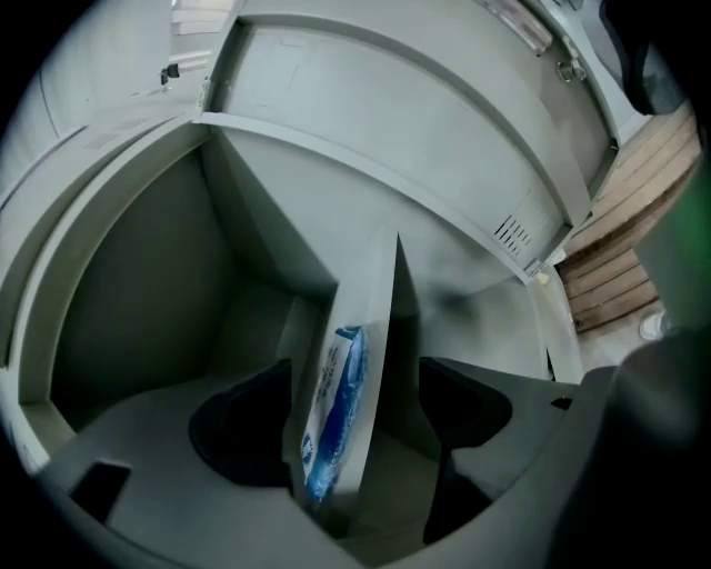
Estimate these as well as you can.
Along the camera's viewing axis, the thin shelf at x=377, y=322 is 12.3 cm out.
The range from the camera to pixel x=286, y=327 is 41.0 cm.
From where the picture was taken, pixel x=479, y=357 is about 21.4 cm away.
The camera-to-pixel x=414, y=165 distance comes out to 11.9 cm.
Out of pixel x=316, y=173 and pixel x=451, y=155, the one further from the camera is pixel x=316, y=173.
